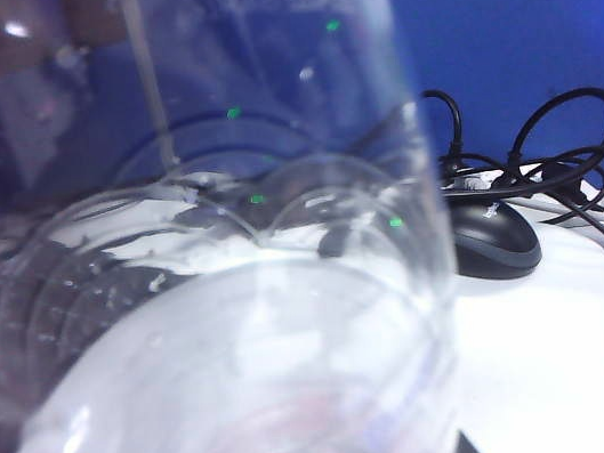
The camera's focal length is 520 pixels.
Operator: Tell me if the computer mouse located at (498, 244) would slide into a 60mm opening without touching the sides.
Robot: Yes.
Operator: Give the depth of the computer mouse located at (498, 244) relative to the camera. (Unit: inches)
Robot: Approximately 11.0in.
